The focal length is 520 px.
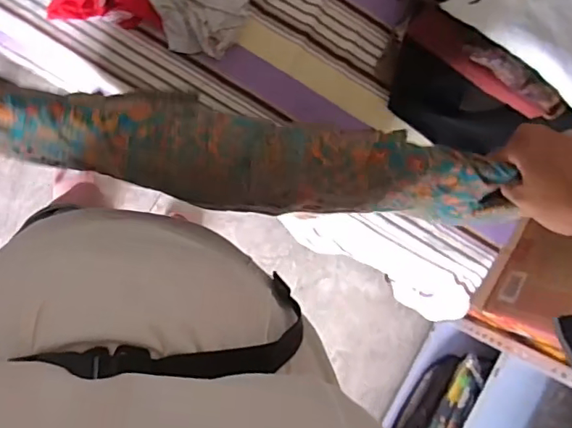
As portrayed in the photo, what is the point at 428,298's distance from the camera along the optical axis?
124.4 cm

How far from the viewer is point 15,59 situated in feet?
3.225

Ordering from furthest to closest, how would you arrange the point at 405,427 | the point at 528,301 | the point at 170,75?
the point at 405,427
the point at 528,301
the point at 170,75

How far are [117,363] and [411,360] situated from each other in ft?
4.147

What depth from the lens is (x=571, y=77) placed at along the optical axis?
2.793ft

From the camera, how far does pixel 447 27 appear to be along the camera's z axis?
860 mm

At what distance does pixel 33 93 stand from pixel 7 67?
96.3 cm

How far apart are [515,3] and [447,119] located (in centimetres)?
28.4

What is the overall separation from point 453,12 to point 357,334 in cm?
87.7

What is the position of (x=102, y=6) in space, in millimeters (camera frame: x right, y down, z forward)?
(-325, -368, 834)

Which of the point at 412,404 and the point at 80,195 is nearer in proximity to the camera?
the point at 80,195

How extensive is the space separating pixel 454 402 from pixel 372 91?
30.10 inches

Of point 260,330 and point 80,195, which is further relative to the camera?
point 80,195

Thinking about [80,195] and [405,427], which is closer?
[80,195]

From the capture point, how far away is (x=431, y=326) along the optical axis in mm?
1484

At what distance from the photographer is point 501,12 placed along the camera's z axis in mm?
844

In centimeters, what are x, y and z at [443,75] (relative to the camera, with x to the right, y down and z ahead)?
(29.9, -27.8, 105.9)

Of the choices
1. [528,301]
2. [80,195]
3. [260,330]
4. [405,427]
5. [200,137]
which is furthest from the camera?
[405,427]

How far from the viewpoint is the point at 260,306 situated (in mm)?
371

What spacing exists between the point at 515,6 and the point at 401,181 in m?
0.534

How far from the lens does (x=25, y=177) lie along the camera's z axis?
1.244 m

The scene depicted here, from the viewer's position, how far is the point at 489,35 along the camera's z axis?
850 millimetres

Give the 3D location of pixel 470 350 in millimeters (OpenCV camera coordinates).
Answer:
(400, 296, 1325)
